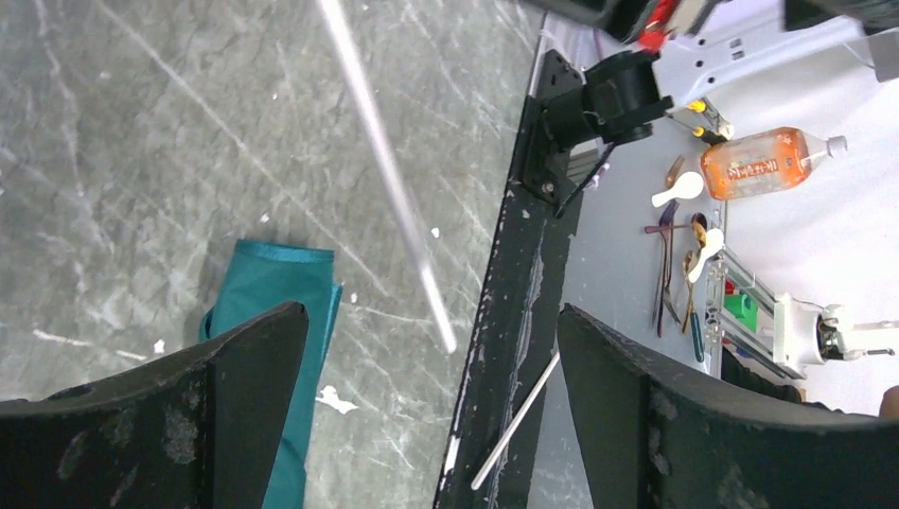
Which is nearer the gripper: the white stick located at column 547, row 371, or the cloth located at column 276, row 275?
The answer is the cloth.
